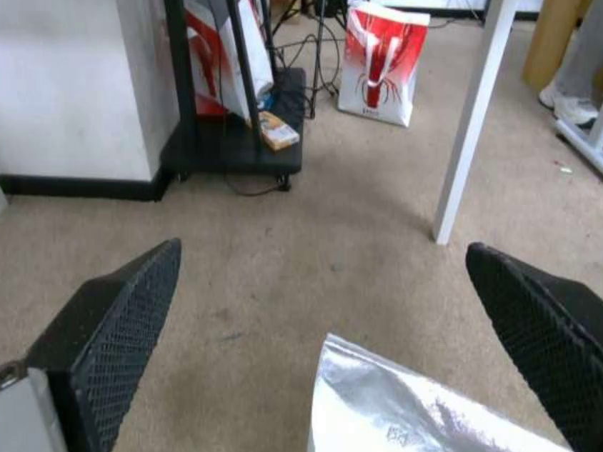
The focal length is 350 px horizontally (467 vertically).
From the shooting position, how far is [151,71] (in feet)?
3.017

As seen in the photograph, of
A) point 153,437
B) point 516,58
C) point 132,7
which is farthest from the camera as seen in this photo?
point 516,58

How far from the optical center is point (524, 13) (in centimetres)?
258.9

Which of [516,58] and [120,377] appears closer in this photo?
[120,377]

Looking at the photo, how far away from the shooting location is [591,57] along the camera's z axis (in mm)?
1369

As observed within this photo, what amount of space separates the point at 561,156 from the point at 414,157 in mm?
545

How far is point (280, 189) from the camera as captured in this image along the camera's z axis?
3.392ft

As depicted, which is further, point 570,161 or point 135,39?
point 570,161

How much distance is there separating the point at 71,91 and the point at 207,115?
409 millimetres

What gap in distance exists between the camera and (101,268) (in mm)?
792

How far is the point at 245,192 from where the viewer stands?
1.015 m

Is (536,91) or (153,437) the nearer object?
(153,437)

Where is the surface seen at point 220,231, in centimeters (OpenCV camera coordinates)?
(-21.3, 1.3, 90.0)

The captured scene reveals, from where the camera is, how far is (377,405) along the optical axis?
307mm

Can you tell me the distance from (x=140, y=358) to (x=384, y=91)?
1319 mm

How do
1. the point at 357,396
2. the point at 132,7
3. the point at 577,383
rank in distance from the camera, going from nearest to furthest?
the point at 577,383
the point at 357,396
the point at 132,7

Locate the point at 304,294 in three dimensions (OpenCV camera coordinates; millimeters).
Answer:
(5, 117, 773)

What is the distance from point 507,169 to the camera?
116.8 cm

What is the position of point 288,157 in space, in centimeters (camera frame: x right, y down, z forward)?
(-3.7, -14.8, 101.1)

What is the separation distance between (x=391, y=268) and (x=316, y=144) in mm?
516

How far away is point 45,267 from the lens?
2.587 feet

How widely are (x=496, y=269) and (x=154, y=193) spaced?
3.217 ft

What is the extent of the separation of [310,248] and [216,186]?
0.344 meters
